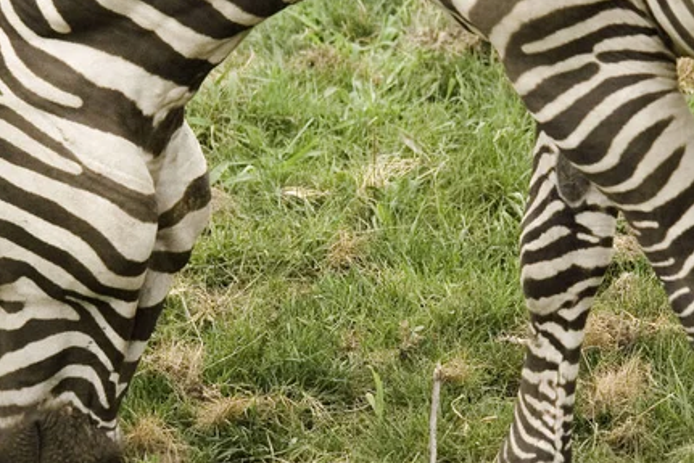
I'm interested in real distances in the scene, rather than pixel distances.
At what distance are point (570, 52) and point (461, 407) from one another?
3425 millimetres

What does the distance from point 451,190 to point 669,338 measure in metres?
1.89

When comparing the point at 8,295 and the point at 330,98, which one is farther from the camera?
the point at 330,98

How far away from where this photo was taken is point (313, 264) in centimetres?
1226

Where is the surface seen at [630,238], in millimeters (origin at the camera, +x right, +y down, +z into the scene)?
(1173, 30, 12342)

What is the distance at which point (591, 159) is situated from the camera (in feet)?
25.0

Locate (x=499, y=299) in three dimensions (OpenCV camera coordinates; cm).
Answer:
(59, 26, 1152)

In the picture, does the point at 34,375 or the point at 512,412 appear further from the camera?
the point at 512,412

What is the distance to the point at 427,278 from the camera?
11.8 metres

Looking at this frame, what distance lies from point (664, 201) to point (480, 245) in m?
4.59

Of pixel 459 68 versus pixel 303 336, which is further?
pixel 459 68

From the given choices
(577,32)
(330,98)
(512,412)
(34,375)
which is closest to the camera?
(577,32)

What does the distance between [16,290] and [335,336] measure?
2966 mm

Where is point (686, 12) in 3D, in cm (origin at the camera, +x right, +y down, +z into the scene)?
(82, -53, 723)

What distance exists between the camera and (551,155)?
898 cm

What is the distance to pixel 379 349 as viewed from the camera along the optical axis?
1122cm

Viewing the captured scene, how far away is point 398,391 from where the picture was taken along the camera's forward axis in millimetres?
10818

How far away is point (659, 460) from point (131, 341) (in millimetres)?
1909

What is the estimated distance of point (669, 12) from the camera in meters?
7.27

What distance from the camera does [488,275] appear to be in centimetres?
1185

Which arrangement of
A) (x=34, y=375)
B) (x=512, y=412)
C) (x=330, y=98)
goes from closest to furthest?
(x=34, y=375) → (x=512, y=412) → (x=330, y=98)

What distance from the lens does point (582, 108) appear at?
7.45 metres

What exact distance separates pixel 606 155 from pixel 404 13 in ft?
24.6
